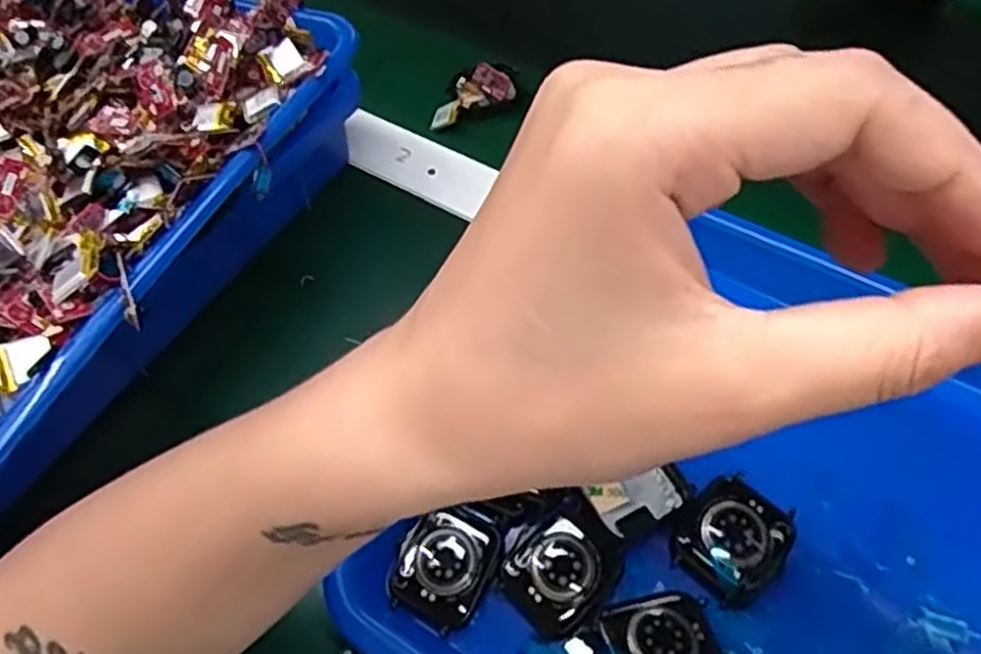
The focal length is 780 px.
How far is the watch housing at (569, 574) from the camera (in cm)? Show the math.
Edge pixels: (518, 611), (608, 529)
Actual span ≈ 4.8 cm
Span in the image = √((608 − 518)² + (611 − 529)²) = 122 px
Depth = focal length × actual span ÷ span in the image = 780 × 4.8 ÷ 122 = 30.7 cm
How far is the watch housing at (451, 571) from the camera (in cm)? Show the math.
Edge pixels: (474, 511), (416, 617)
Actual span ≈ 4.8 cm
Span in the image = √((474 − 416)² + (617 − 511)²) = 121 px
Depth = focal length × actual span ÷ span in the image = 780 × 4.8 ÷ 121 = 30.9 cm
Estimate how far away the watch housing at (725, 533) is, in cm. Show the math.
Edge pixels: (688, 501), (779, 578)
Actual span ≈ 4.7 cm
Span in the image = √((779 − 688)² + (578 − 501)²) = 119 px
Depth = focal length × actual span ÷ span in the image = 780 × 4.7 ÷ 119 = 30.8 cm
